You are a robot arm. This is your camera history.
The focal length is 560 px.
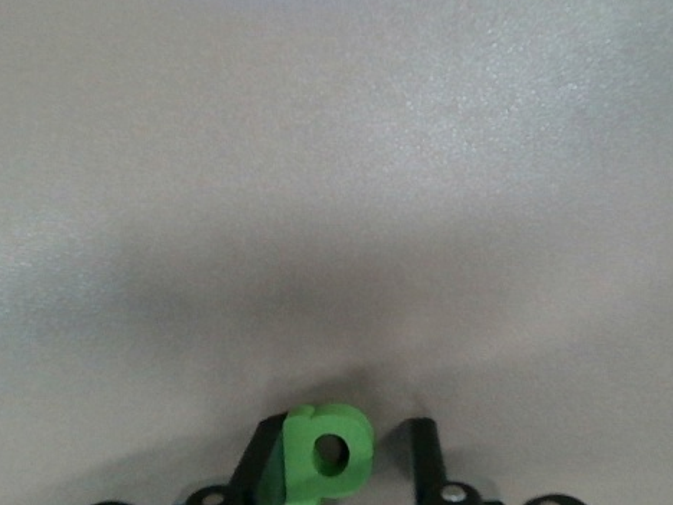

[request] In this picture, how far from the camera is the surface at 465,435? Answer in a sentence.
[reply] The surface at 465,435 has a depth from the camera of 15.3 cm.
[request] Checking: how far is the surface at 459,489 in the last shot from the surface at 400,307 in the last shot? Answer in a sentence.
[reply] The straight-line distance between the surface at 459,489 in the last shot and the surface at 400,307 in the last shot is 5.0 cm.
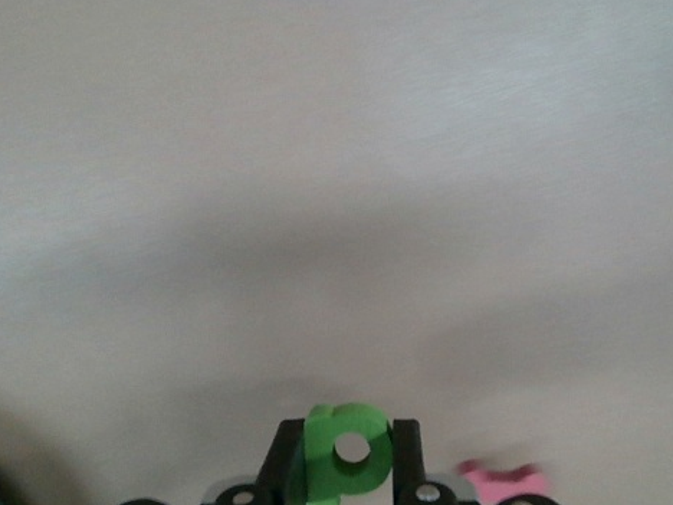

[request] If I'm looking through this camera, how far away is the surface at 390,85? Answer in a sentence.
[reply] The distance between the lens and the surface at 390,85 is 19.8 cm.
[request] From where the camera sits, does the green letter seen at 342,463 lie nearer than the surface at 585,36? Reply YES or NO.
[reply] YES
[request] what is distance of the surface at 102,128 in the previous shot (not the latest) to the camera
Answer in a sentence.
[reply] Looking through the camera, the surface at 102,128 in the previous shot (not the latest) is about 15.2 cm away.
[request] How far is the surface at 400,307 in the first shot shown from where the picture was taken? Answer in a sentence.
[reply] The range from the camera to the surface at 400,307 in the first shot shown is 15.1 cm.
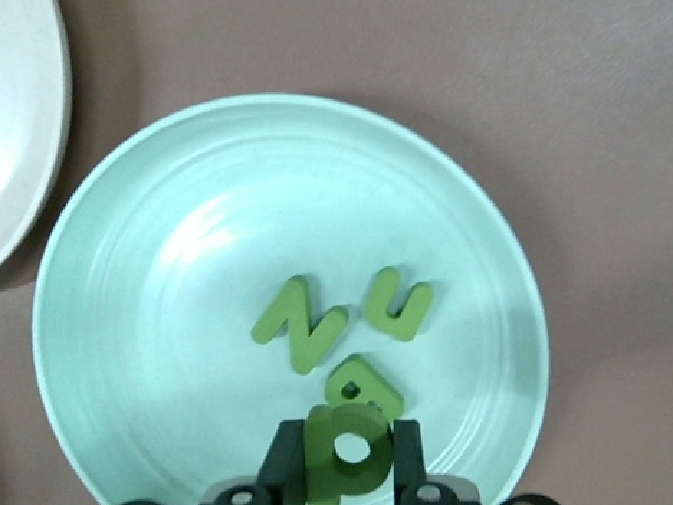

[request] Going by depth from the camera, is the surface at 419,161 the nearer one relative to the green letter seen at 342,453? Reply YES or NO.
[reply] NO
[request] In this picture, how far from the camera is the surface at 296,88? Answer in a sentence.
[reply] The distance from the camera to the surface at 296,88 is 22.2 cm.
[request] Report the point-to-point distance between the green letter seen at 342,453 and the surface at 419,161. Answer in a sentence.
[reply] The Euclidean distance from the green letter seen at 342,453 to the surface at 419,161 measures 10.2 cm.
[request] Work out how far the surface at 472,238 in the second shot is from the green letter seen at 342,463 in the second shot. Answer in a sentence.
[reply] The distance from the surface at 472,238 in the second shot to the green letter seen at 342,463 in the second shot is 9.4 cm.
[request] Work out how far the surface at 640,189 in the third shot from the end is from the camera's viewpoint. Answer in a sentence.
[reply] The scene depth at the surface at 640,189 in the third shot from the end is 14.2 cm.
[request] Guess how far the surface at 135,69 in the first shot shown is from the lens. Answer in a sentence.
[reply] The depth of the surface at 135,69 in the first shot shown is 15.0 cm.
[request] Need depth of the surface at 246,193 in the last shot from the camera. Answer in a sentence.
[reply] The surface at 246,193 in the last shot has a depth from the camera of 22.7 cm.
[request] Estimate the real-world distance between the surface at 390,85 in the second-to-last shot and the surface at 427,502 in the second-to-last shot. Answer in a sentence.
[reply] Between the surface at 390,85 in the second-to-last shot and the surface at 427,502 in the second-to-last shot, the distance is 14.0 cm.
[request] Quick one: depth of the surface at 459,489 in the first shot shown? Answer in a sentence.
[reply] The surface at 459,489 in the first shot shown has a depth from the camera of 11.6 cm.
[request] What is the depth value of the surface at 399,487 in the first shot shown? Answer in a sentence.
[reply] The estimated depth of the surface at 399,487 in the first shot shown from the camera is 15.6 cm.
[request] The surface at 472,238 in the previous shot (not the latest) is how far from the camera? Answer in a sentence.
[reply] From the lens, the surface at 472,238 in the previous shot (not the latest) is about 20.3 cm away.
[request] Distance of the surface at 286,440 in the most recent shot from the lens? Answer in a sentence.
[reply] The range from the camera to the surface at 286,440 in the most recent shot is 14.7 cm.
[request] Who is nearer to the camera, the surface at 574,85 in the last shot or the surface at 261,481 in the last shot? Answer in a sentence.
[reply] Comparing how far the surface at 574,85 in the last shot and the surface at 261,481 in the last shot are from the camera, the nearer is the surface at 261,481 in the last shot.
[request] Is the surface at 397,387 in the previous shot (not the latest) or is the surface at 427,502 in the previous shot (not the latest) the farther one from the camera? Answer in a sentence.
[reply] Between the surface at 397,387 in the previous shot (not the latest) and the surface at 427,502 in the previous shot (not the latest), the object deeper in the scene is the surface at 397,387 in the previous shot (not the latest).
